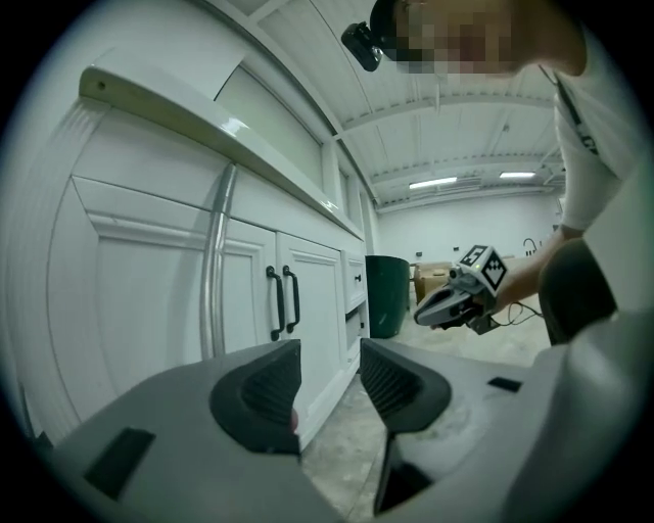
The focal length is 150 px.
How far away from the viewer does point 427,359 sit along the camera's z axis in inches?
2.56

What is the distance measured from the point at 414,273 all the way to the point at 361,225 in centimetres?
130.7

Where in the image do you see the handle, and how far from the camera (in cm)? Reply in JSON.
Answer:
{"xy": [217, 276], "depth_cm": 16.8}

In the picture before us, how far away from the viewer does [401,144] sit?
94.89 inches

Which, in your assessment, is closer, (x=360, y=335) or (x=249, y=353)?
(x=249, y=353)

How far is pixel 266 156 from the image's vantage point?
212 millimetres

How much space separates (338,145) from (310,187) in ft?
8.622

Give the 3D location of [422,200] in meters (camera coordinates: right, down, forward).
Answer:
(2.742, -1.842, 4.085)

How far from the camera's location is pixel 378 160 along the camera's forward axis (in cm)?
292.1

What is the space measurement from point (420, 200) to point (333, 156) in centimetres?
339.1

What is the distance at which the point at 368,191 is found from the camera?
153.01 inches

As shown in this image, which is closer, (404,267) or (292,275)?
(292,275)

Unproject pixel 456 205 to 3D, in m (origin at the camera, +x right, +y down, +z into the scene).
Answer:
(3.826, -1.720, 3.826)

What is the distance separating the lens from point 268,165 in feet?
0.731

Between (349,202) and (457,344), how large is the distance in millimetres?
2806

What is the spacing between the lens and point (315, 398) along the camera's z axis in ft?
1.005

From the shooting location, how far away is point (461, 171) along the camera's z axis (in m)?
2.878

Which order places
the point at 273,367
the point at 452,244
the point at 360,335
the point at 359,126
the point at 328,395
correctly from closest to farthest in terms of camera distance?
the point at 273,367 < the point at 328,395 < the point at 360,335 < the point at 359,126 < the point at 452,244
